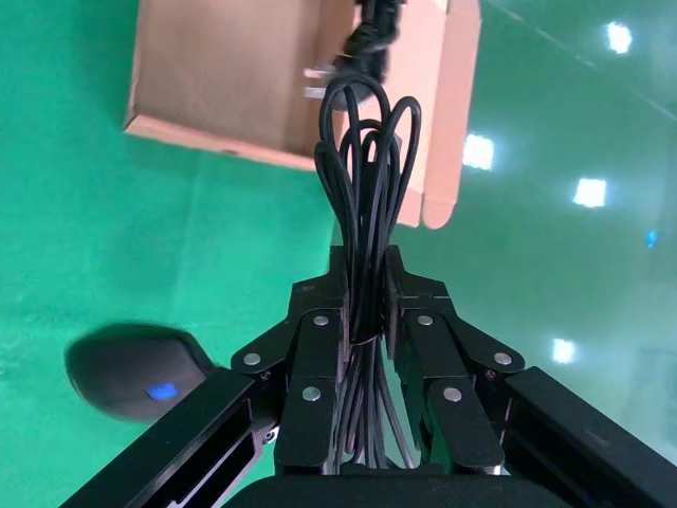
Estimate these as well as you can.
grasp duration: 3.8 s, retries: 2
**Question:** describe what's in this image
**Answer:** A black gripper is holding a bundle of black cable over a green surface, with an open cardboard box and a black computer mouse nearby.

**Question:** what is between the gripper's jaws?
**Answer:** a bundle of black cable

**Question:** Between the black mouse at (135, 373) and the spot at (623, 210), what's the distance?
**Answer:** In the real scene, the black mouse at (135, 373) and the spot at (623, 210) are separated by 84.1 centimeters, point to point.

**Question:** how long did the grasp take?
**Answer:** 3.8 s

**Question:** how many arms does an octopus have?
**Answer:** eight

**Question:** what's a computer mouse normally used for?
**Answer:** It's for moving the pointer and clicking on things on a computer screen.

